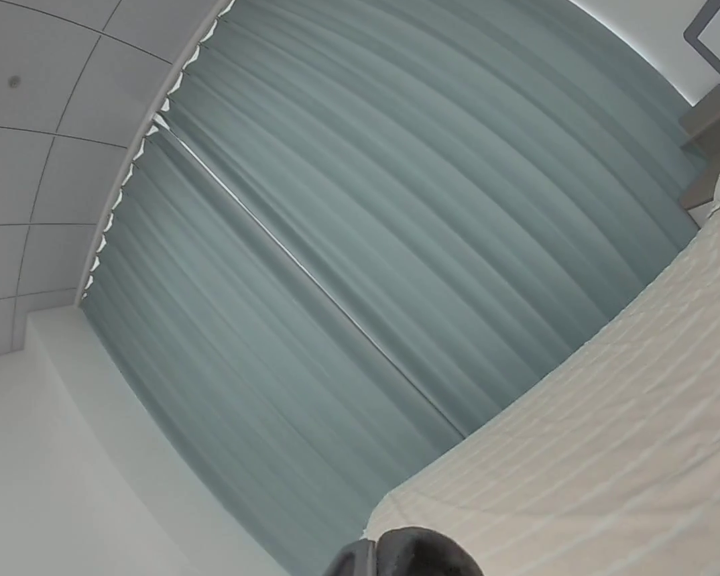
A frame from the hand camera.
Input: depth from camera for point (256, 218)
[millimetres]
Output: 1744 millimetres
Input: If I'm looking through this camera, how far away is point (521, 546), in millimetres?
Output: 404 millimetres
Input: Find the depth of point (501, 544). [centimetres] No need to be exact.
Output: 45 centimetres
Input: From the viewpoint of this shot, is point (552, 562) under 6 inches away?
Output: No
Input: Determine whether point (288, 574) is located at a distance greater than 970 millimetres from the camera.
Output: Yes
